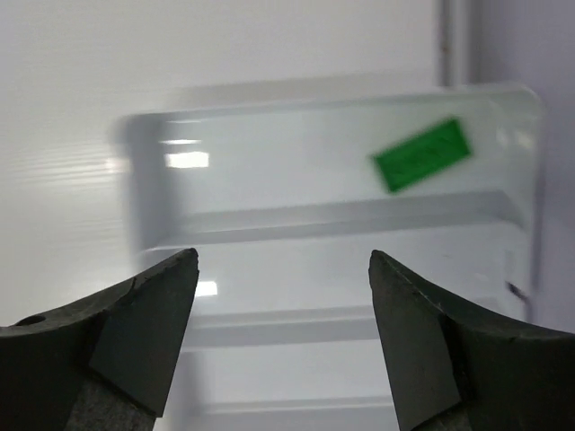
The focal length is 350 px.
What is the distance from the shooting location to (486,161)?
24.5 cm

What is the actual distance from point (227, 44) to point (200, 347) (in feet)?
0.764

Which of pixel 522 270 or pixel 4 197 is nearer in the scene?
pixel 522 270

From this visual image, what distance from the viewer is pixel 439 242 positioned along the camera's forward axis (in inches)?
10.25

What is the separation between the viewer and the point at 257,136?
0.838 ft

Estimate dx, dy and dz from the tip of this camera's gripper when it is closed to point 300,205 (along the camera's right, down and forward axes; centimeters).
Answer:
(1.0, -2.5, 11.3)

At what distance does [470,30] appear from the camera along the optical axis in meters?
0.243

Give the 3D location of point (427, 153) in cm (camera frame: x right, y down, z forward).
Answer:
(9.2, -4.1, 24.3)

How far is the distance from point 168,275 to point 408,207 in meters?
0.189

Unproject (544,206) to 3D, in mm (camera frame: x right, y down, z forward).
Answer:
(146, -4, 204)

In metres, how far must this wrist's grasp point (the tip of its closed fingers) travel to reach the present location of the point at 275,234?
0.118

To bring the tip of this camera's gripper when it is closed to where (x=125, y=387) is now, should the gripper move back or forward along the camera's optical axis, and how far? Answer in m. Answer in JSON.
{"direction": "back", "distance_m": 0.061}

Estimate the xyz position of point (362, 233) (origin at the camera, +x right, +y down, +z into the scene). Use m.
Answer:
(0.051, 0.015, 0.263)

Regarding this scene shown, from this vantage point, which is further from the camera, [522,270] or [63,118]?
[63,118]

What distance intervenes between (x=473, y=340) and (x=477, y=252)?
0.719 ft

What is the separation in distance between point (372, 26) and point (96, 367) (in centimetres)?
24.9

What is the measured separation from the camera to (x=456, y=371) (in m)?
0.070

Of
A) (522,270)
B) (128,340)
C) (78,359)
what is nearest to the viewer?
(78,359)

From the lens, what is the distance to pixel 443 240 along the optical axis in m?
0.259

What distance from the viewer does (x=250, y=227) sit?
0.876ft

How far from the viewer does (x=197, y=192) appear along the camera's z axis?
0.266 meters

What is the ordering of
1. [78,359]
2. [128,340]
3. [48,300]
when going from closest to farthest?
[78,359] < [128,340] < [48,300]

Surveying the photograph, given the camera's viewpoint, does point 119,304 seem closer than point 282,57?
Yes

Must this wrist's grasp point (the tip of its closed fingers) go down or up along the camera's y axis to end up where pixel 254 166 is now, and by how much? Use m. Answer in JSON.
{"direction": "up", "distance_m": 0.053}

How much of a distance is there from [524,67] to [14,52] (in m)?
0.346

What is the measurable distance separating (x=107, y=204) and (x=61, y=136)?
0.061 m

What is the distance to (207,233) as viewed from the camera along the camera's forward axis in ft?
0.886
